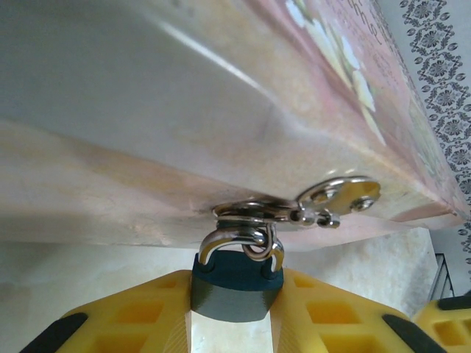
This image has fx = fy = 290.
Prompt: Set the gripper width for the padlock at (236,288): how wide is it?
[1] 4.5 cm [2] 2.4 cm
Response: 2

Prompt: Please tell me the depth of the padlock at (236,288) as seen from the camera.
[1] 11.8 cm [2] 7.5 cm [3] 18.7 cm
Response: 2

